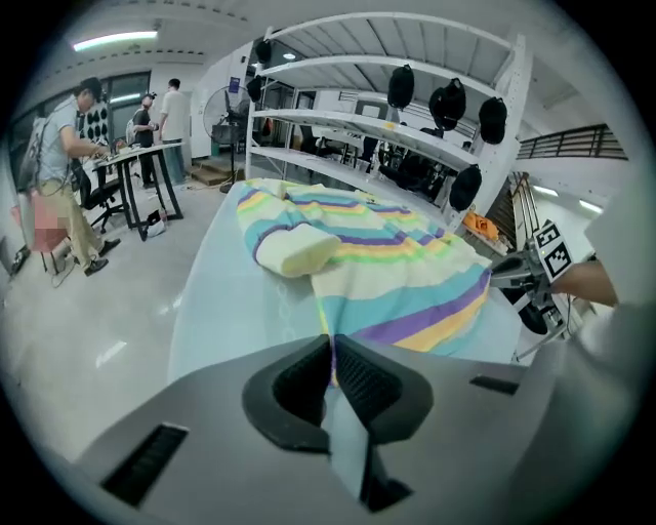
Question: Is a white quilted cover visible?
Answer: No.

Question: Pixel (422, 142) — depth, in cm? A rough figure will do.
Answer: 66 cm.

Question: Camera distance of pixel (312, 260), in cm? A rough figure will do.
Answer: 17 cm.

